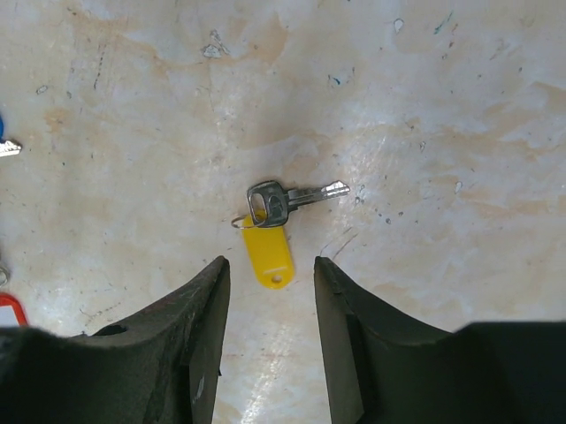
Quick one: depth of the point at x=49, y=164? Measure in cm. 18.0 cm
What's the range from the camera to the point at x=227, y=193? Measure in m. 0.184 m
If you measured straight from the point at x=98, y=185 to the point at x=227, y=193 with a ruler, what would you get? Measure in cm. 6.9 cm
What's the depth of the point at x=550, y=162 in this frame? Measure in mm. 173 mm
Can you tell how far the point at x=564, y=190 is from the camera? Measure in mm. 178 mm
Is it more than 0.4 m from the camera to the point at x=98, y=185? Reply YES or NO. NO
